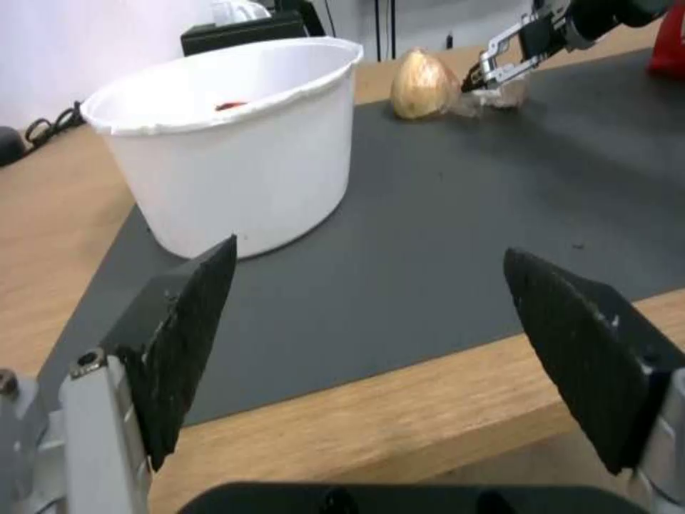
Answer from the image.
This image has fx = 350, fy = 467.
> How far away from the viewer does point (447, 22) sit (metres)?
2.941 metres.
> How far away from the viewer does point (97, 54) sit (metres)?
0.633 metres.
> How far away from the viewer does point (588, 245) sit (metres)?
0.244 metres.
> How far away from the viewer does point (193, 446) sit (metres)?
0.171 metres.
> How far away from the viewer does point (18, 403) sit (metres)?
0.072 metres.
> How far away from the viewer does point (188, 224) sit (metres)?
0.246 metres.
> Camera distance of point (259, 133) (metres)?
0.218 metres.
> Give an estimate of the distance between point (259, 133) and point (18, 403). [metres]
0.168 metres.
